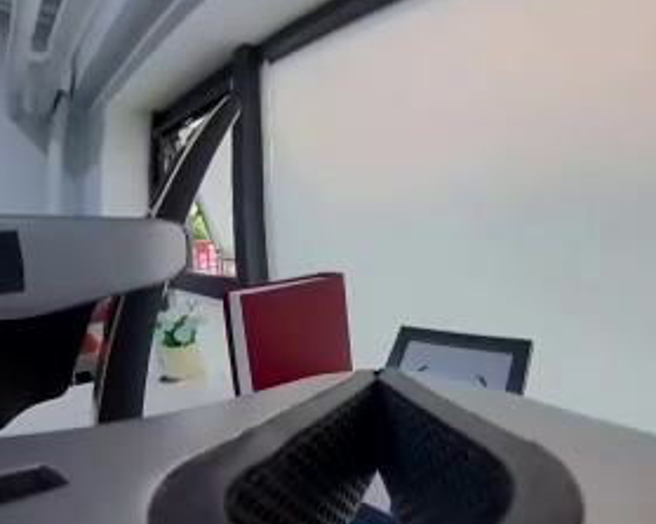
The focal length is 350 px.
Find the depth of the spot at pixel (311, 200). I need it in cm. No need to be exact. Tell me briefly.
The camera is 111 centimeters from the spot at pixel (311, 200).
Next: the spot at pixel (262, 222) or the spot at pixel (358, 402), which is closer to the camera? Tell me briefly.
Pretty sure it's the spot at pixel (358, 402).
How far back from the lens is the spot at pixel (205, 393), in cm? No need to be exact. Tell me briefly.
Estimated at 76 centimeters.
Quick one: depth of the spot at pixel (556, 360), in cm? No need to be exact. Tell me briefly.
About 66 centimeters.
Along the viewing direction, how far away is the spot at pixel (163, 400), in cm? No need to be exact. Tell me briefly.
The spot at pixel (163, 400) sits about 73 centimeters away.
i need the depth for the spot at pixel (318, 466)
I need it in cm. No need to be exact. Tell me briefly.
Looks like 9 centimeters.
